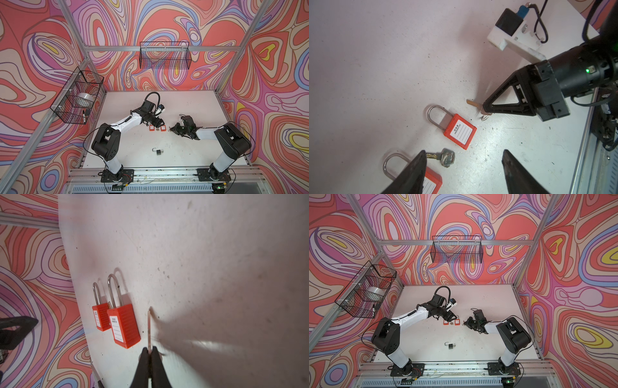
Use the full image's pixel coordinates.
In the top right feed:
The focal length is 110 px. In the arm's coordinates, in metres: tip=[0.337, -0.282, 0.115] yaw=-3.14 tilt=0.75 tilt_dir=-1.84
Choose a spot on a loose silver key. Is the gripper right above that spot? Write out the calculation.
Loose silver key: at (446, 157)
Spot straight below the gripper: (449, 141)
Error right in the picture ≈ -0.003 m
Error up in the picture ≈ -0.024 m
Picture right, in the arm's axes = (cos(yaw), sin(yaw)) = (cos(-3.14), sin(-3.14)) = (-1.000, -0.002)
Picture up, in the arm's axes = (-sin(yaw), cos(yaw)) = (0.002, -1.000)
Move = error right * picture right + error up * picture up = -0.003 * (-1.000, -0.002) + (-0.024) * (0.002, -1.000) = (0.003, 0.024) m
Target = tip + move = (0.337, -0.282) + (0.003, 0.024) = (0.340, -0.258) m
Distance to move = sqrt(0.003^2 + 0.024^2) = 0.024 m
Lined up (within 0.02 m)? 0.024 >= 0.02, so no
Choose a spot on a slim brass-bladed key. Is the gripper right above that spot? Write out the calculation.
Slim brass-bladed key: at (471, 103)
Spot straight below the gripper: (449, 141)
Error right in the picture ≈ 0.044 m
Error up in the picture ≈ 0.066 m
Picture right, in the arm's axes = (cos(yaw), sin(yaw)) = (cos(-3.14), sin(-3.14)) = (-1.000, -0.002)
Picture up, in the arm's axes = (-sin(yaw), cos(yaw)) = (0.002, -1.000)
Move = error right * picture right + error up * picture up = 0.044 * (-1.000, -0.002) + 0.066 * (0.002, -1.000) = (-0.044, -0.066) m
Target = tip + move = (0.337, -0.282) + (-0.044, -0.066) = (0.293, -0.348) m
Distance to move = sqrt((-0.044)^2 + (-0.066)^2) = 0.079 m
Lined up (within 0.02 m)? 0.079 >= 0.02, so no
